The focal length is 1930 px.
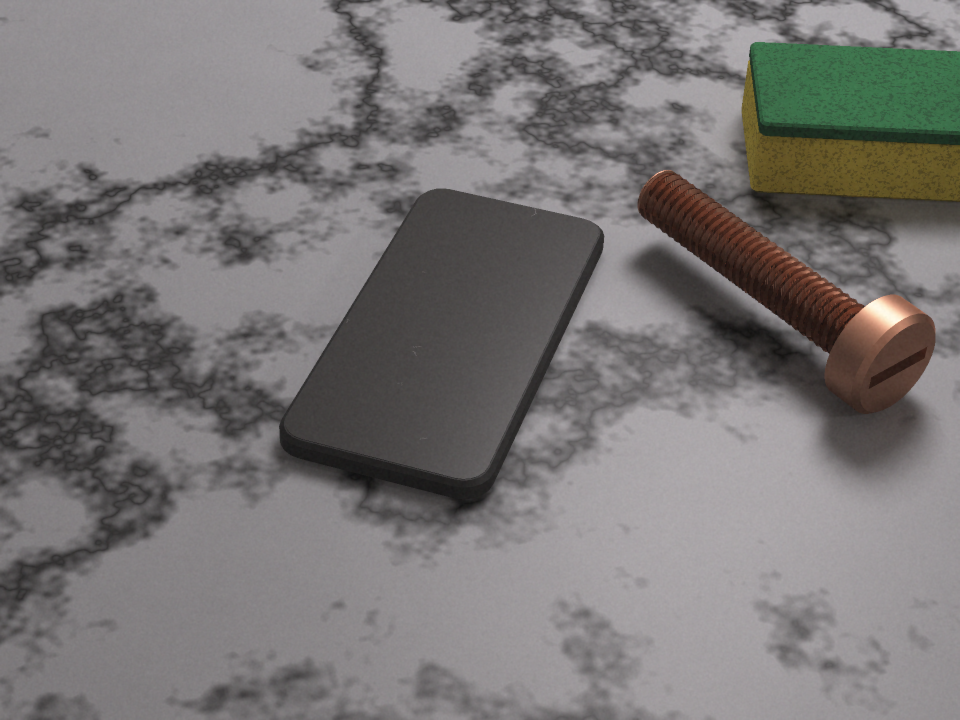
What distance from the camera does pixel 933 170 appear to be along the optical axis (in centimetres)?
70.7

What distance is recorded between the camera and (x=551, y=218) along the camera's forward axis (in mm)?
688

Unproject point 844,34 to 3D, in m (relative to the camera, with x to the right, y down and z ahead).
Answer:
(0.153, -0.136, 0.808)

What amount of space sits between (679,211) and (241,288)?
0.154 m

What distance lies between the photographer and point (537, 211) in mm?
691

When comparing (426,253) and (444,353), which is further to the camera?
(426,253)

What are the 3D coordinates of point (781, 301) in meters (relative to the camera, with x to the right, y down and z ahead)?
(0.100, -0.019, 0.638)

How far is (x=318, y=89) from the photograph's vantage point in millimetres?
763

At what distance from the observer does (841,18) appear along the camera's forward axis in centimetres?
81.7

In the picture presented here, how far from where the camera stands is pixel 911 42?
2.639 feet

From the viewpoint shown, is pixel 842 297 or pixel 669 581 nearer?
pixel 669 581

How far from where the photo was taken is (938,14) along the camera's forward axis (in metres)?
0.823

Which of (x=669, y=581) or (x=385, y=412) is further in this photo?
(x=385, y=412)

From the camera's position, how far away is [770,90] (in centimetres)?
71.4

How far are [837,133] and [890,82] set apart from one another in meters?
0.039

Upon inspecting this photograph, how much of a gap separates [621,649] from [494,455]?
0.079m

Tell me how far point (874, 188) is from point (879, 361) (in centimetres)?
12.7

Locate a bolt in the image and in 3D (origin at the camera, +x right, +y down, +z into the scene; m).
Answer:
(834, 321), at (0.114, -0.012, 0.622)
